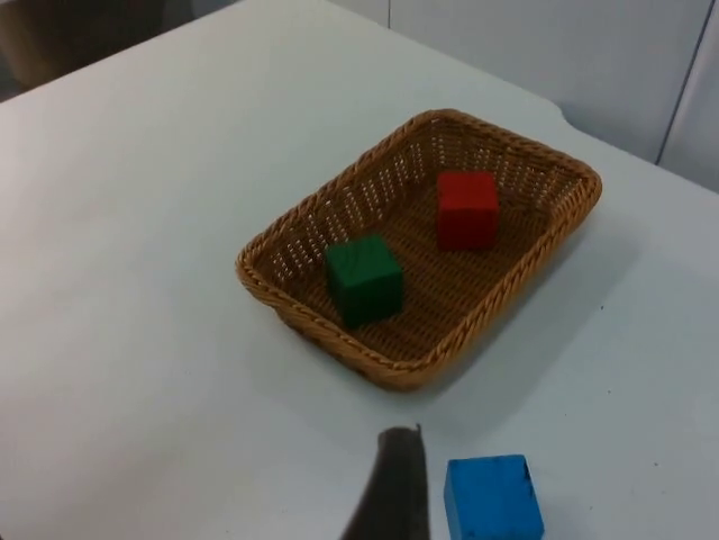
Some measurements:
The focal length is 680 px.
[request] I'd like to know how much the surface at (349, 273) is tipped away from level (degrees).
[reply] 1 deg
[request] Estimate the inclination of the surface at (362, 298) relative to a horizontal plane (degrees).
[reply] 90 deg
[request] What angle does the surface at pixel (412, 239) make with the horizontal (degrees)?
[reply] 1 deg
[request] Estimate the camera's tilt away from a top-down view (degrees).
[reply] 45 deg
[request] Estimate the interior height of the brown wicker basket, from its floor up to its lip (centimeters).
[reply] 6 cm
